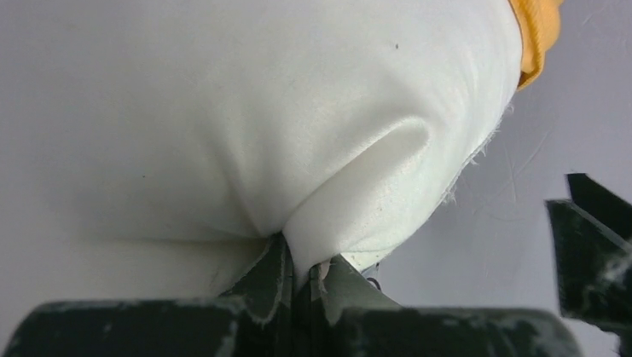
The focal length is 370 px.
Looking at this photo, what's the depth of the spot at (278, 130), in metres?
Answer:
Its depth is about 0.128 m.
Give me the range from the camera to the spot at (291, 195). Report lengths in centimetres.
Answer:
I'd estimate 13.0 cm.
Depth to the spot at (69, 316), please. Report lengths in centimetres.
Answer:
That's 3.2 cm.
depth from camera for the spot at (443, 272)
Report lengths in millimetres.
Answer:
788 mm, roughly.
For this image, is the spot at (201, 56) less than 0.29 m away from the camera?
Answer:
yes
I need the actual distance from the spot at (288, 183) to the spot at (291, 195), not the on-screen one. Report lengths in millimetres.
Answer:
Straight line: 4 mm.
